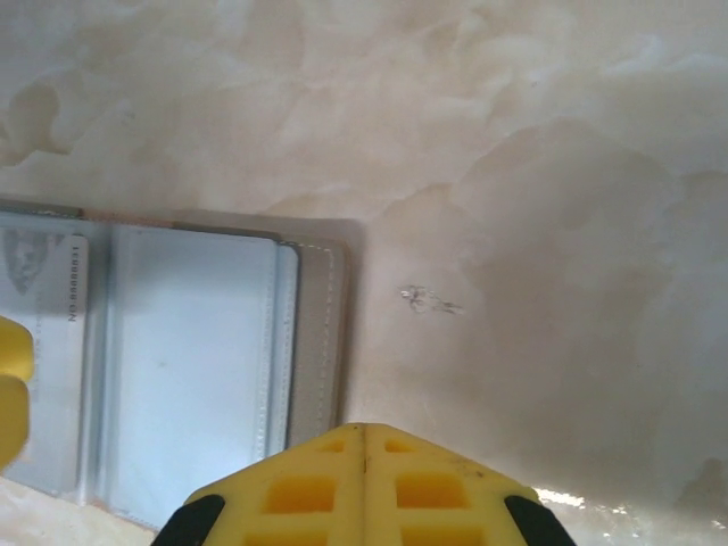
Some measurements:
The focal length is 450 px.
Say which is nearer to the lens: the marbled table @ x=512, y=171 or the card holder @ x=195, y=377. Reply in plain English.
The marbled table is closer to the camera.
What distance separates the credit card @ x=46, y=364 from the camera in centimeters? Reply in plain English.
Its depth is about 15.3 centimetres.
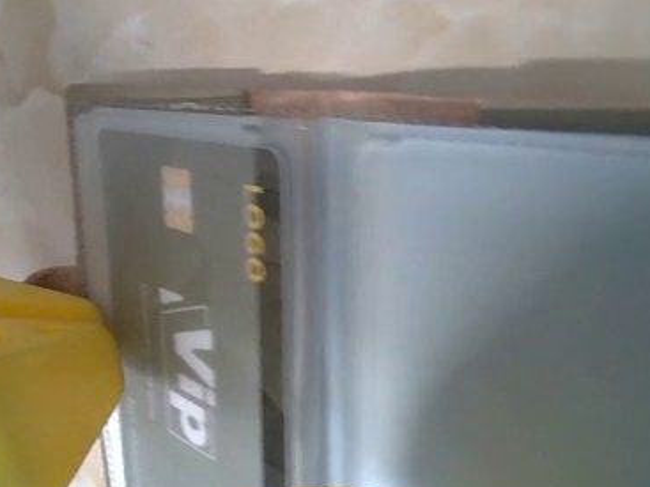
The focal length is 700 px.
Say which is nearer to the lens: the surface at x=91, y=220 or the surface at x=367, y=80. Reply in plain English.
The surface at x=367, y=80 is closer to the camera.
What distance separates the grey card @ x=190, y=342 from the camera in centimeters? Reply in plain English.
Its depth is about 13.2 centimetres.
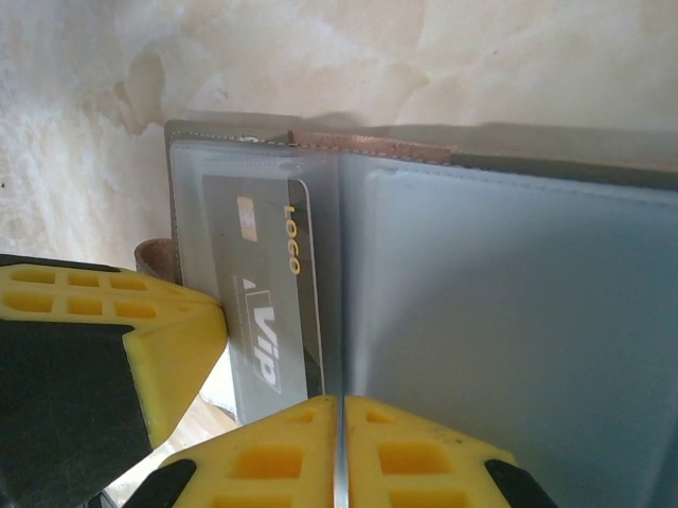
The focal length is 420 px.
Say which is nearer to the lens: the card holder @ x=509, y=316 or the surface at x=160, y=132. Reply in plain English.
The card holder @ x=509, y=316 is closer to the camera.
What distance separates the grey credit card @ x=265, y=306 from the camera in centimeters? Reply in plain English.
Its depth is about 11.4 centimetres.
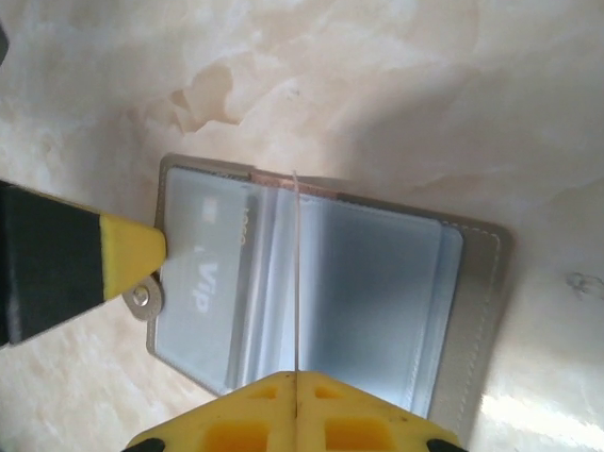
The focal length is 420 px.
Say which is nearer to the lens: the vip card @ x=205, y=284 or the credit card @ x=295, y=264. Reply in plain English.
The credit card is closer to the camera.
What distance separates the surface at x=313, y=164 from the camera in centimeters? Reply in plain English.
Its depth is about 15.7 centimetres.
